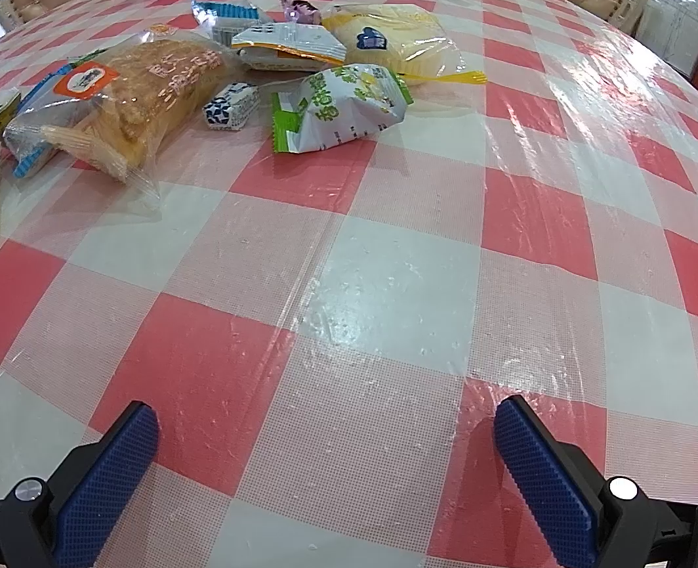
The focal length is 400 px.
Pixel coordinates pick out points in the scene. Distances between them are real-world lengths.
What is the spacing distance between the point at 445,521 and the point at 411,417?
0.108 feet

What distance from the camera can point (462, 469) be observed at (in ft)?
0.348

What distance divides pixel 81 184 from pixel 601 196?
278 mm

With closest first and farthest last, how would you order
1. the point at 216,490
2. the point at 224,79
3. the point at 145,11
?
the point at 216,490, the point at 224,79, the point at 145,11

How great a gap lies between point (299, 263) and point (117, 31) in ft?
1.402

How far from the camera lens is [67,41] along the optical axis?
13.99 inches

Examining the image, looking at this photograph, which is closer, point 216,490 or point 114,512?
point 114,512

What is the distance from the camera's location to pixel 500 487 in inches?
4.04

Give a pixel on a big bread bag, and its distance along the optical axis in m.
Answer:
(142, 90), 0.161 m

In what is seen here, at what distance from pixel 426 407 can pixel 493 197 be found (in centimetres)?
10.5

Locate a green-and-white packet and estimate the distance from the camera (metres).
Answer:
(345,107), 0.172 metres

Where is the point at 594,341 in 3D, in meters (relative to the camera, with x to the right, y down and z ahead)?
(0.094, 0.021, 0.132)

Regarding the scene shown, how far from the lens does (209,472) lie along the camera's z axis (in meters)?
0.103

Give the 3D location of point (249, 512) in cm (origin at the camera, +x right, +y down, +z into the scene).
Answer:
(-2.7, 6.3, 9.7)

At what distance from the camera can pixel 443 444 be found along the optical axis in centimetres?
11.1

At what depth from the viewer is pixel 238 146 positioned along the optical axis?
19.3cm

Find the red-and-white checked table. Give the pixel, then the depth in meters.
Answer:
[555,222], 0.168 meters

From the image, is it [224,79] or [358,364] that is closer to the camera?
[358,364]

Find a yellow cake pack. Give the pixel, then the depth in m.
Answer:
(391,38), 0.203 m

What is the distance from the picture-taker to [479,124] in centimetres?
21.4

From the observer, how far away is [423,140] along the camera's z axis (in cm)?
19.9
